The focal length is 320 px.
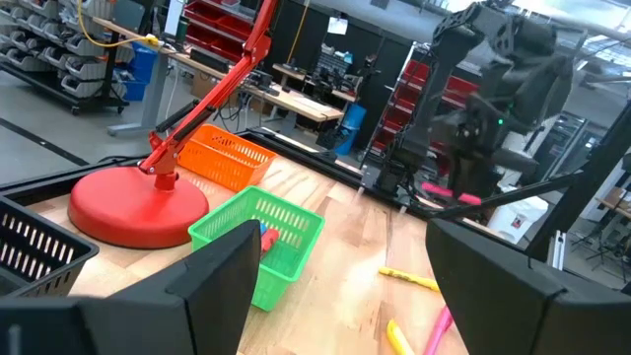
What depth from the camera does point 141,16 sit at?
90.77 inches

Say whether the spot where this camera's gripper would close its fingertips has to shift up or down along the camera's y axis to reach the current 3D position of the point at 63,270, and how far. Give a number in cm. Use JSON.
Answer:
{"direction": "down", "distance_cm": 4.0}

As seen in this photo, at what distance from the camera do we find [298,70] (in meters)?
5.160

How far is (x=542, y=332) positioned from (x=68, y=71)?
3.421m

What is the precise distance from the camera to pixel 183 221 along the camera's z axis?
0.367 meters

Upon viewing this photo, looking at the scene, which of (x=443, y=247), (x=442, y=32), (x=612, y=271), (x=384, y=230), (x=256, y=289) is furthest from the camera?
(x=612, y=271)

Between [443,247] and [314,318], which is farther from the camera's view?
[314,318]

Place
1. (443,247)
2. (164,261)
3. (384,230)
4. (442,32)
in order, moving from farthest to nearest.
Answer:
(442,32) > (384,230) > (164,261) > (443,247)

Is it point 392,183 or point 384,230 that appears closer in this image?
point 384,230

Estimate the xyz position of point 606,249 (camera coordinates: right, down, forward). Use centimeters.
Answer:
(463.5, 111.5, 507.4)

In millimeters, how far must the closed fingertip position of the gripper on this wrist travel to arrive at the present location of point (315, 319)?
264

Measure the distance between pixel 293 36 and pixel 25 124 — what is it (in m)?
3.963

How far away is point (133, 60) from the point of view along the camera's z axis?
321.4cm

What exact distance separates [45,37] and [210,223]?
3.251 metres

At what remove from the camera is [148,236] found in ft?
1.098

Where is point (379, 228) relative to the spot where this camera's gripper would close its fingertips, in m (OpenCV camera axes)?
(0.108, 0.074, 0.511)

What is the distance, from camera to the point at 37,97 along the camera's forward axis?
106.28 inches

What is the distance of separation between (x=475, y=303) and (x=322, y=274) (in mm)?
350

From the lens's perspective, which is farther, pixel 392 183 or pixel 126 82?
pixel 126 82

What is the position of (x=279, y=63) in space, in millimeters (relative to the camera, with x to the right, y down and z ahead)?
(-645, -1954, 5328)

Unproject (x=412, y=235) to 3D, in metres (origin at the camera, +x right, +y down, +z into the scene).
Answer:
(0.193, 0.112, 0.652)

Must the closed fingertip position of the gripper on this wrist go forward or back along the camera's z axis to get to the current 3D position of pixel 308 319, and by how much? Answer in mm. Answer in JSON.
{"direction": "forward", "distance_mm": 227}

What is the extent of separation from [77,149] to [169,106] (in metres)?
1.045

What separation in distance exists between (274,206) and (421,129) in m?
0.419

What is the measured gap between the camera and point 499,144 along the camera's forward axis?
44.3 centimetres

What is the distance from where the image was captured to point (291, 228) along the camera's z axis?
0.442 meters

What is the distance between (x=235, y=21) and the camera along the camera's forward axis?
5.153 m
